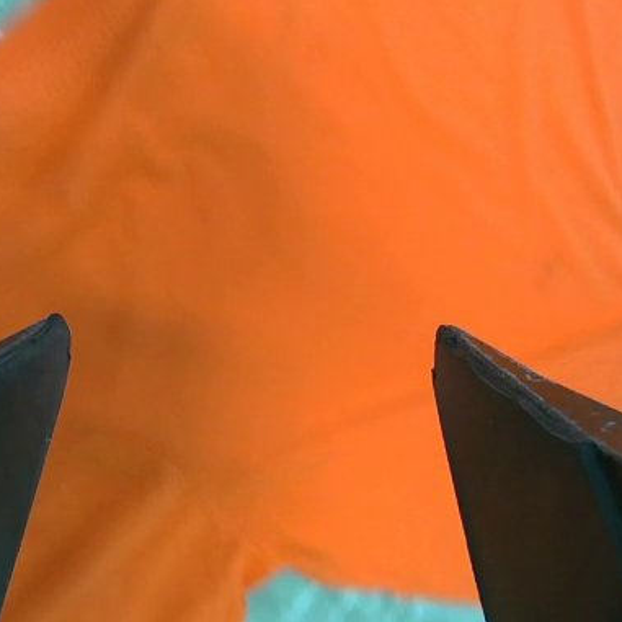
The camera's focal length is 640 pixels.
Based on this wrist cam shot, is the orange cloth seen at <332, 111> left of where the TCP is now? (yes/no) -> no
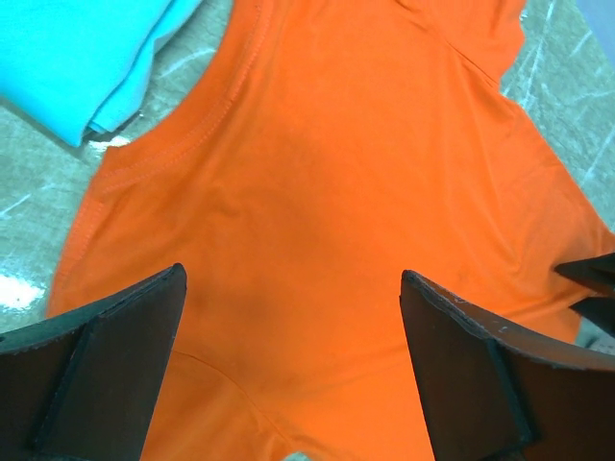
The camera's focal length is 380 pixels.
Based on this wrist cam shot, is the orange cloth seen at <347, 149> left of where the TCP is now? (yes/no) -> no
